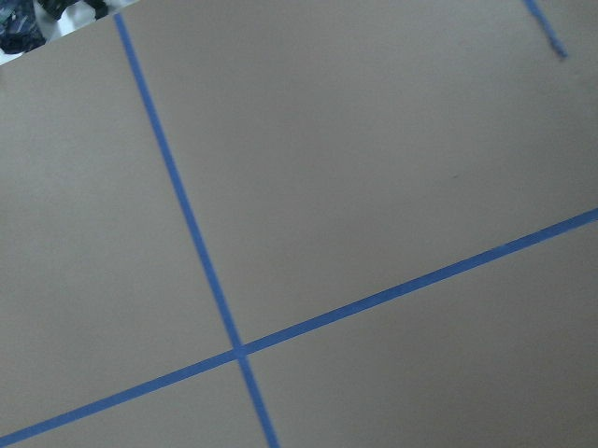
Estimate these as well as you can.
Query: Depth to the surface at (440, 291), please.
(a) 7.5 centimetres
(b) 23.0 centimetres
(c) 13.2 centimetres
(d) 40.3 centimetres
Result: (d) 40.3 centimetres
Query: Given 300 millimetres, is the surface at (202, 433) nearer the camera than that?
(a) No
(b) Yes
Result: (a) No
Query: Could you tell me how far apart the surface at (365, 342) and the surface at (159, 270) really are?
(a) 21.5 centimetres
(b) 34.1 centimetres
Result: (a) 21.5 centimetres
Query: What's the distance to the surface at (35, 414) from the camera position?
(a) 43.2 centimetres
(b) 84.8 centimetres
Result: (a) 43.2 centimetres
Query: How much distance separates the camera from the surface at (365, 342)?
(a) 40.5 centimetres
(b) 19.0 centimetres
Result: (a) 40.5 centimetres
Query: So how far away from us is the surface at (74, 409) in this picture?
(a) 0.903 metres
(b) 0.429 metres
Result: (b) 0.429 metres
